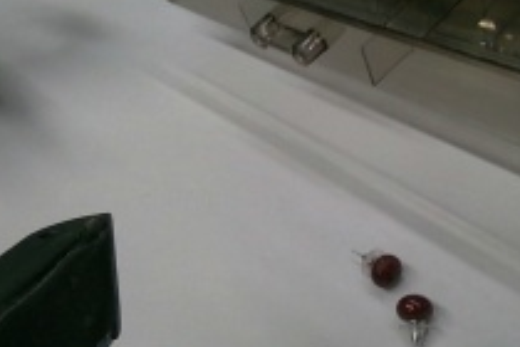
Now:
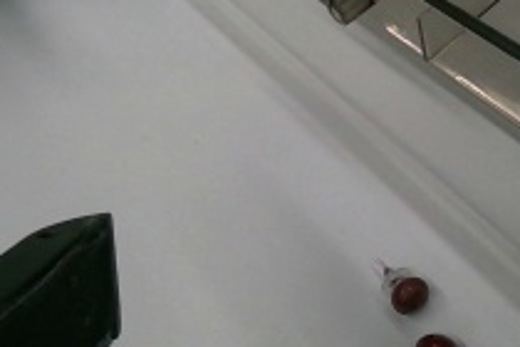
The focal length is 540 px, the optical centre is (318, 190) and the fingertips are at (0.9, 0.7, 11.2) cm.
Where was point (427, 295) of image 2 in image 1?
[400, 270]
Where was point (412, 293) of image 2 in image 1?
[386, 266]
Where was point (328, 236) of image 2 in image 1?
[311, 242]
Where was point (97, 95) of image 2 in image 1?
[102, 171]
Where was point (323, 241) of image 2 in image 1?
[307, 246]
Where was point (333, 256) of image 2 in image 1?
[317, 256]
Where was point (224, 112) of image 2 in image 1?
[213, 166]
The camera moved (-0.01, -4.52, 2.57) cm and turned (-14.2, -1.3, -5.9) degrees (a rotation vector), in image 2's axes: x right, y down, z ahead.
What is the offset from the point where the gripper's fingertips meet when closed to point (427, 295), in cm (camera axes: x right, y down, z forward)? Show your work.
Match in image 1: (400, 270)
Lens distortion: small
With the camera's turn undone = (400, 270) rotated by (14.2, 1.3, 5.9) degrees = (410, 144)
Disparity in y = 144 − 295 = -151 px
Pixels from centre = 144 − 190 = -46 px
Depth = (focal length × move down − pixels from centre × move ahead) / disparity = (540 × (-4.52) − (-46) × 2.57) / (-151) = (-2440.8 − (-118.22)) / (-151) = -2322.58 / (-151) = 15.4 cm
Right of the camera = (x − centre x) × depth / focal length = (427 − 318) × 15.4 / 540 = 3.1 cm
Down from the camera = (y − centre y) × depth / focal length = (295 − 190) × 15.4 / 540 = 3.0 cm
Offset = (right, down, depth) − fingertips = (3.1, 3.0, 15.4) − (0.9, 0.7, 11.2) = (2.2, 2.3, 4.2) cm
If I closed now, would that point be between the fingertips? no
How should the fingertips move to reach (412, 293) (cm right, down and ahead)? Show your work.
Match in image 1: (386, 266)
Lens distortion: small
With the camera's turn undone = (386, 266) rotated by (14.2, 1.3, 5.9) degrees = (397, 139)
Disparity in y = 139 − 293 = -154 px
Pixels from centre = 139 − 190 = -51 px
Depth = (focal length × move down − pixels from centre × move ahead) / disparity = (540 × (-4.52) − (-51) × 2.57) / (-154) = (-2440.8 − (-131.07)) / (-154) = -2309.73 / (-154) = 15.0 cm
Right of the camera = (x − centre x) × depth / focal length = (412 − 318) × 15.0 / 540 = 2.6 cm
Down from the camera = (y − centre y) × depth / focal length = (293 − 190) × 15.0 / 540 = 2.9 cm
Offset = (right, down, depth) − fingertips = (2.6, 2.9, 15.0) − (0.9, 0.7, 11.2) = (1.7, 2.2, 3.8) cm
If I closed now, would that point be between the fingertips? no
